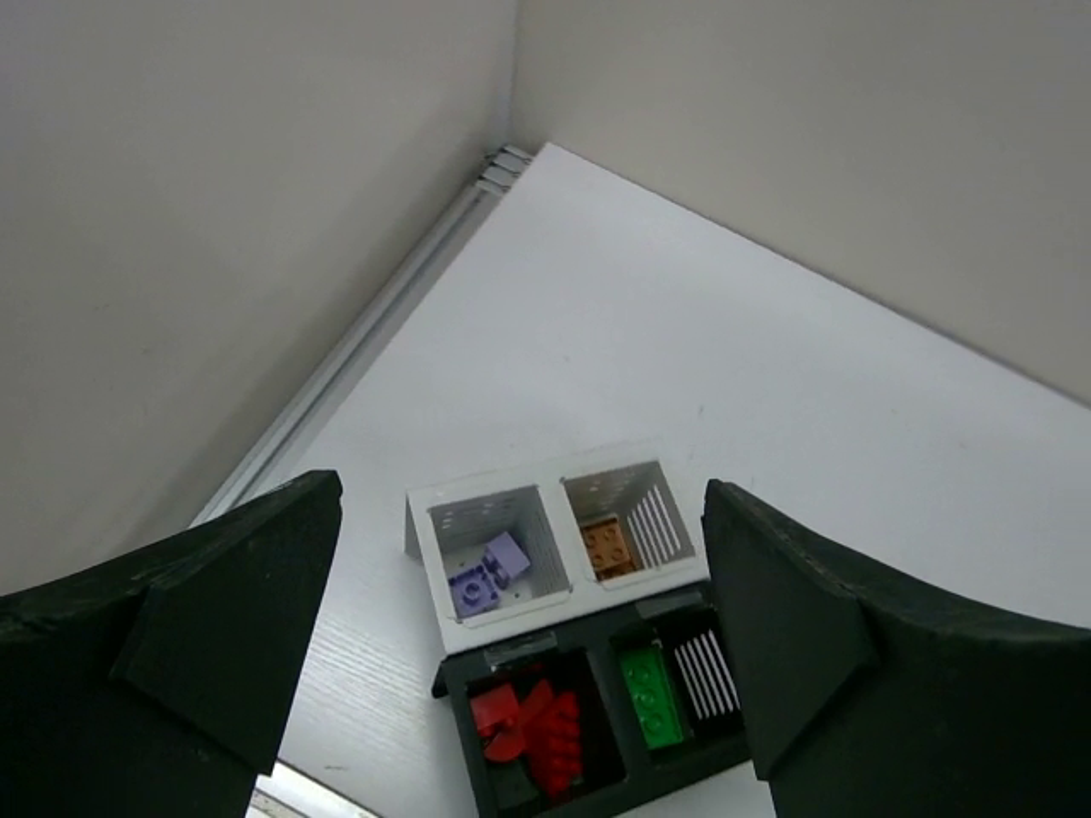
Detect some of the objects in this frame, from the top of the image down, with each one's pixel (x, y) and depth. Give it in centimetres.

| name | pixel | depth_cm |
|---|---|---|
| white plastic bin | [449, 525] | 47.2 |
| orange toy brick | [607, 549] | 52.2 |
| purple toy brick | [505, 559] | 49.7 |
| purple toy brick | [474, 592] | 50.2 |
| green toy brick | [645, 672] | 47.7 |
| red toy brick | [496, 708] | 41.8 |
| orange toy brick | [553, 738] | 43.4 |
| red toy brick | [508, 743] | 43.5 |

